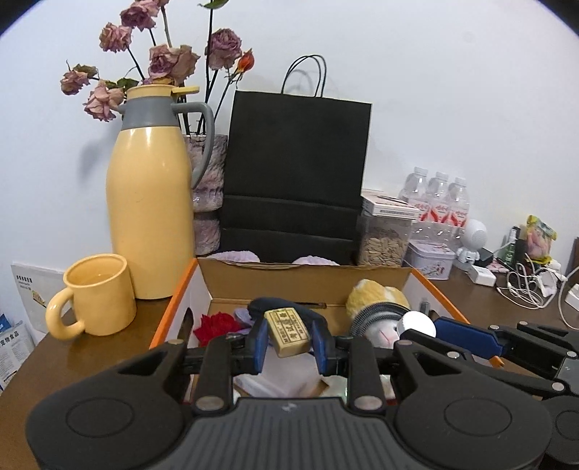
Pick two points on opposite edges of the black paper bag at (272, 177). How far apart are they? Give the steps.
Real size ≈ 25.0 cm
Endpoints: (224, 173), (362, 186)
Size in pixels = sqrt((362 - 224)^2 + (186 - 173)^2) = 139 px
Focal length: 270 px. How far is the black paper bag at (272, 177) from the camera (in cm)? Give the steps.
Depth = focal length * real size / size in pixels = 270 * 25.0 / 139 = 48.6 cm
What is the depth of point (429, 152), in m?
0.54
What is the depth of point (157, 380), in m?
0.07
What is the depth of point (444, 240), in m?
0.58
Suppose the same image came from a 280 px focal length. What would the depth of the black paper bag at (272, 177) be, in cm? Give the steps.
Depth = focal length * real size / size in pixels = 280 * 25.0 / 139 = 50.4 cm
